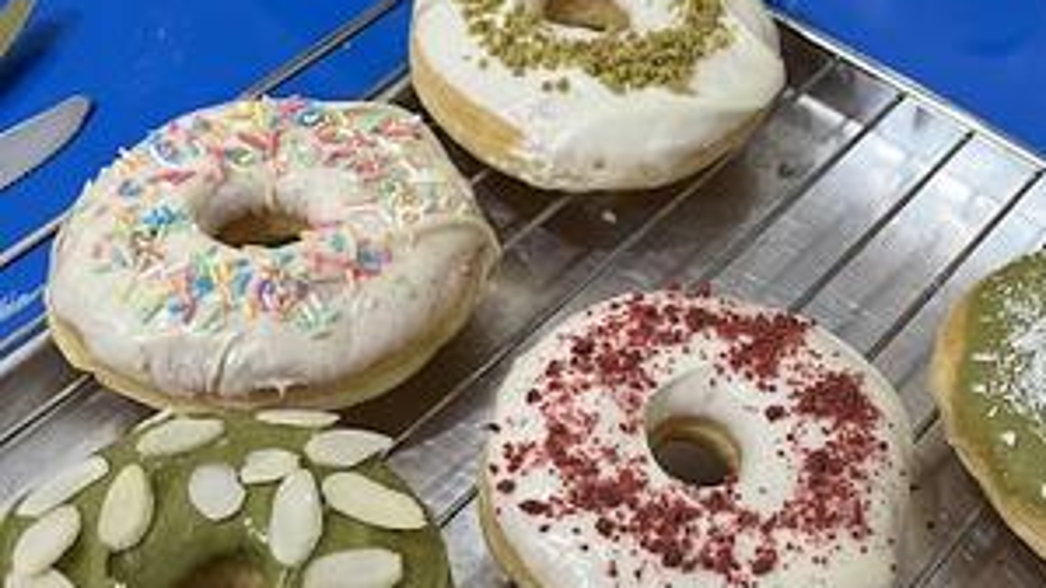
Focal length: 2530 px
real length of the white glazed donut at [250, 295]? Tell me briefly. 8.5 centimetres.
